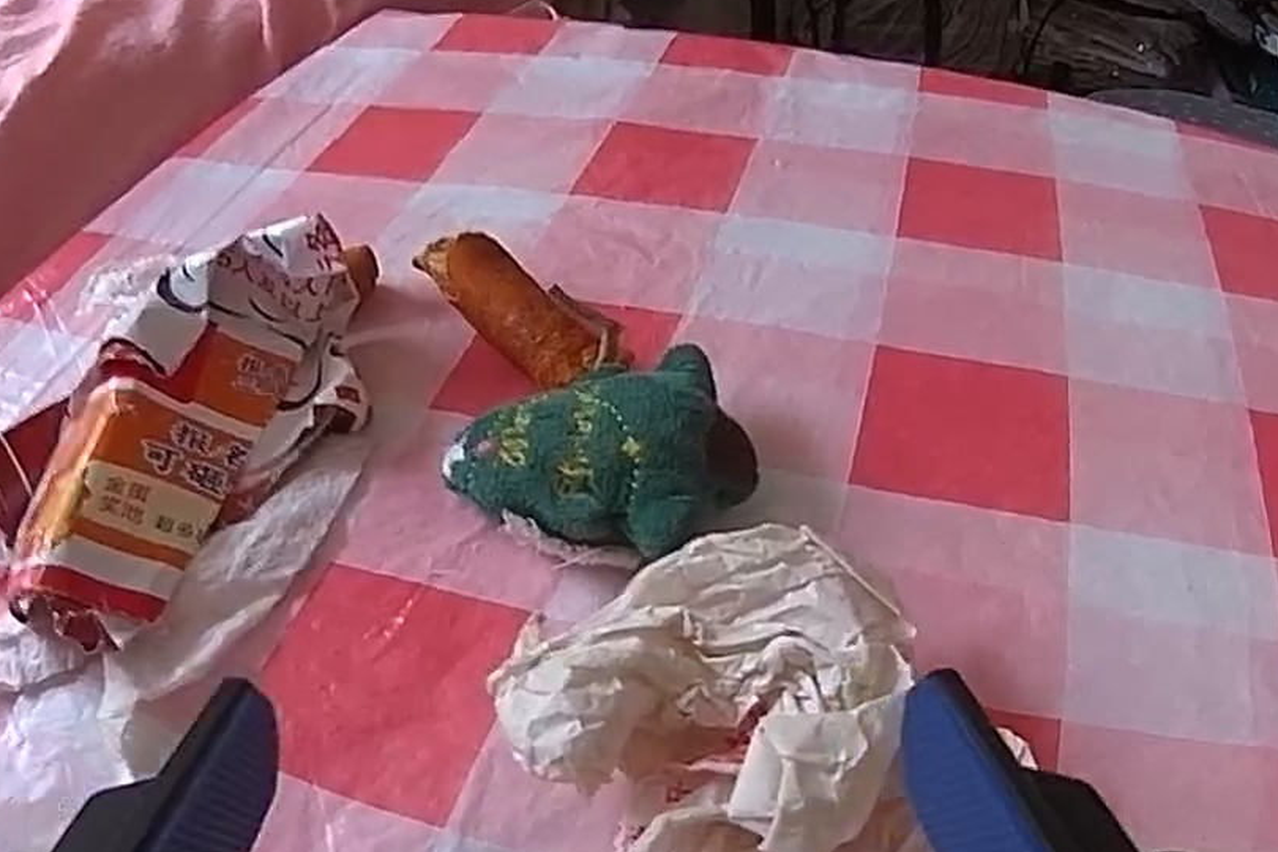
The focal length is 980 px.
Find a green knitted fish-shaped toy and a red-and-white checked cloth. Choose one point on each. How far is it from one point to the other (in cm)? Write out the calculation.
Green knitted fish-shaped toy: at (636, 461), depth ≈ 20.6 cm
Red-and-white checked cloth: at (1109, 384), depth ≈ 23.9 cm
Gap in the image plane ≈ 13.4 cm
Depth gap = 23.9 − 20.6 = 3.3 cm
Straight-line distance = √(gap in the image plane² + depth gap²) = √(13.4² + 3.3²) = 13.8 cm
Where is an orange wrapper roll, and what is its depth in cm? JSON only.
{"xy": [557, 341], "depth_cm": 25.2}
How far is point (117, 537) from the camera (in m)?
0.207
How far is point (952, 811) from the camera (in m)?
0.099
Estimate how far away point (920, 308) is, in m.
0.270
